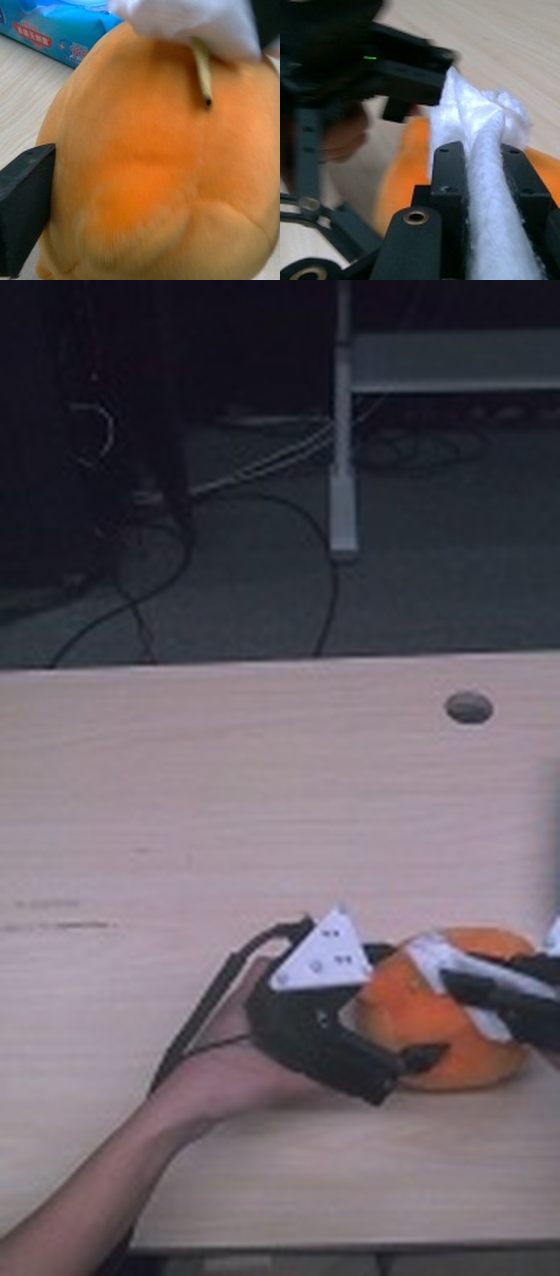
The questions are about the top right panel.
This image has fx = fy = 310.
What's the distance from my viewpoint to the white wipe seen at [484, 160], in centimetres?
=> 9.3 centimetres
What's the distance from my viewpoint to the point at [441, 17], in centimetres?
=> 46.3 centimetres
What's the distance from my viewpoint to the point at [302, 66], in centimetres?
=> 15.4 centimetres
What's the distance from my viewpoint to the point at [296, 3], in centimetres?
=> 12.5 centimetres
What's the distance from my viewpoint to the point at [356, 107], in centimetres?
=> 18.7 centimetres
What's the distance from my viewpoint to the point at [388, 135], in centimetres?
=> 29.8 centimetres
